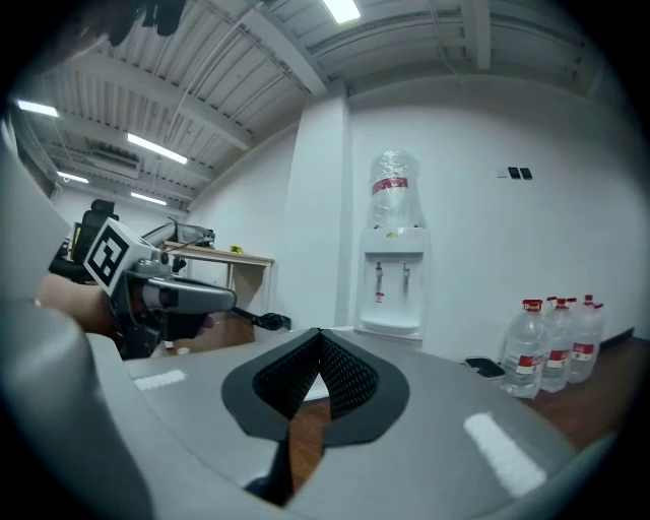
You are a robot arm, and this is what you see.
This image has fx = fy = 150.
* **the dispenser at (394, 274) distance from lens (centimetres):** 62.0
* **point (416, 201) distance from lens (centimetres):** 67.0
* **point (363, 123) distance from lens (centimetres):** 128.7
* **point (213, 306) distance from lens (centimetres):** 13.8
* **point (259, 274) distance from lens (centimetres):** 169.0
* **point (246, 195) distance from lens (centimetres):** 219.7
